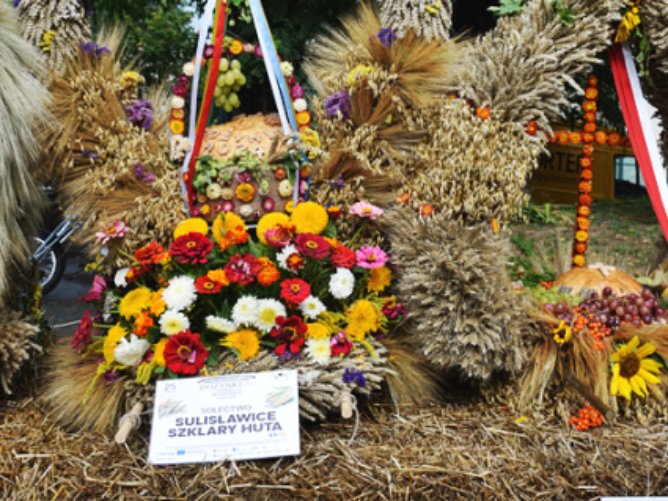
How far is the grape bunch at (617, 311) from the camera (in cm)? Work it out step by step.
Edges: (581, 309), (656, 297)
Physical size ≈ 17.4 cm
Size in the image = √((656 − 581)² + (309 − 297)²) = 76 px
Focal length ≈ 800 px
Depth = focal length × physical size ÷ size in the image = 800 × 17.4 ÷ 76 = 183.2 cm
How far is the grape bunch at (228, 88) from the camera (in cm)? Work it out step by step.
Edges: (235, 59), (225, 111)
Physical size ≈ 12.9 cm
Size in the image = √((235 − 225)² + (111 − 59)²) = 53 px
Depth = focal length × physical size ÷ size in the image = 800 × 12.9 ÷ 53 = 194.7 cm
